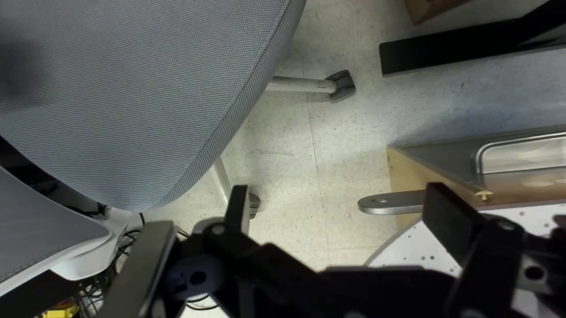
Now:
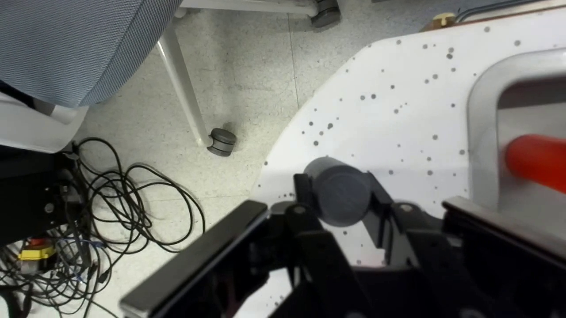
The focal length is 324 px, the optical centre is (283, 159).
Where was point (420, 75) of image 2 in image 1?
hidden
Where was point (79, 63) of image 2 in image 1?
[149, 183]
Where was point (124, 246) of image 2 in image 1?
hidden
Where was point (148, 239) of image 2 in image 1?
hidden
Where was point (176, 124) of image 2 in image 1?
[200, 186]
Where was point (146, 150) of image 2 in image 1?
[171, 211]
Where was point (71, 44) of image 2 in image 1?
[143, 167]
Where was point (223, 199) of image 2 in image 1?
hidden
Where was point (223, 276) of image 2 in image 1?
on the gripper
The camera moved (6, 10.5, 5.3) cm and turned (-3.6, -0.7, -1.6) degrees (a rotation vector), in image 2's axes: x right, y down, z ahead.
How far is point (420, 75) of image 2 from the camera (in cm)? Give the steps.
Same point in image 1: hidden, so can't triangulate
Depth ≈ 18.4 cm
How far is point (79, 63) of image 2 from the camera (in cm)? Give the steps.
Same point in image 1: (149, 183)
Lens distortion: small
With the camera's turn undone = (149, 183) rotated by (3.6, 0.7, 1.6) degrees = (154, 159)
Disparity in y = 159 - 63 = 96 px
Pixels from centre = 159 - 159 = 0 px
Depth = (focal length × move down - pixels from centre × move ahead) / disparity = (324 × 10.5 - 0 × 5.3) / 96 = (3402 - 0) / 96 = 3402 / 96 = 35.4 cm
